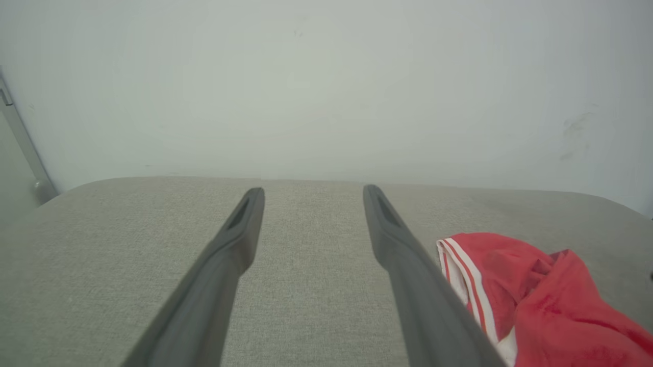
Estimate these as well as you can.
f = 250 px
the spot at (x=581, y=323) or the spot at (x=320, y=243) in front: the spot at (x=581, y=323)
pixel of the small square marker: small square marker not found
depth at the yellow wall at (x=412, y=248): yellow wall not found
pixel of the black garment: not in view
the garment at (x=541, y=296) distance from viewpoint: 18 cm
